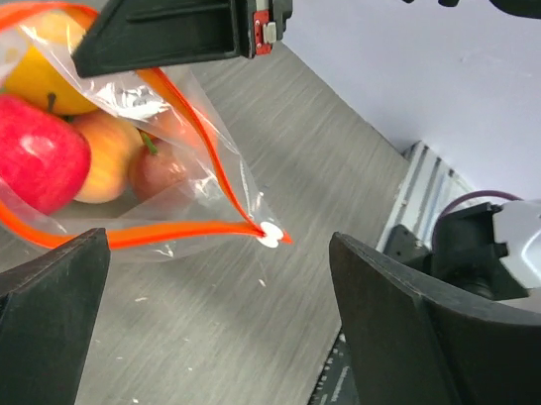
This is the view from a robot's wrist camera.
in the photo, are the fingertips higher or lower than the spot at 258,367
Higher.

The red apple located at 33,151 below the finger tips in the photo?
No.

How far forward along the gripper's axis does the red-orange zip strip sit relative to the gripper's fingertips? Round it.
0.09 m.

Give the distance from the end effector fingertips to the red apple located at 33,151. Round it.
0.13 m.

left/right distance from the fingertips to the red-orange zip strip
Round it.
Left 0.09 m.

